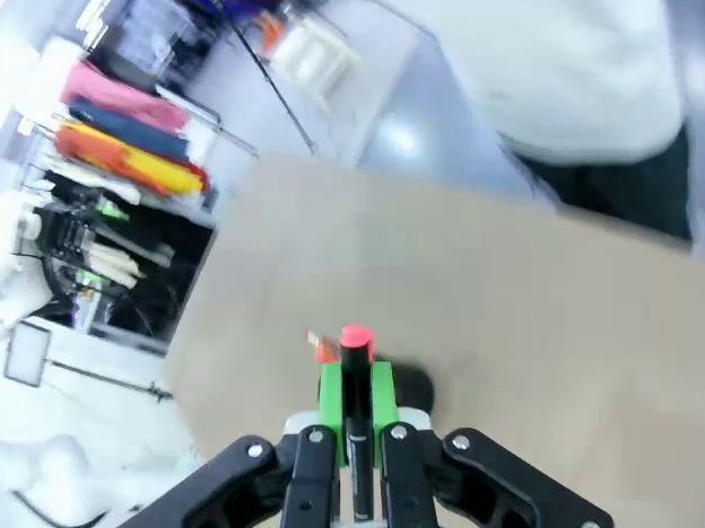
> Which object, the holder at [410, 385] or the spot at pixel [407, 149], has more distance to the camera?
The spot at pixel [407, 149].
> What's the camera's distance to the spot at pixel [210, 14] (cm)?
479.3 cm.
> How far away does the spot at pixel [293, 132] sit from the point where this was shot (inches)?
113.2 in.
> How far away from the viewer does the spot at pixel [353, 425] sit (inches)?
5.1 in.
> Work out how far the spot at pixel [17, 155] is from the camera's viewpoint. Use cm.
359.3 cm.
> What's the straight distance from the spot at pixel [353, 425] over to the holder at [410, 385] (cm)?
31.4 cm.
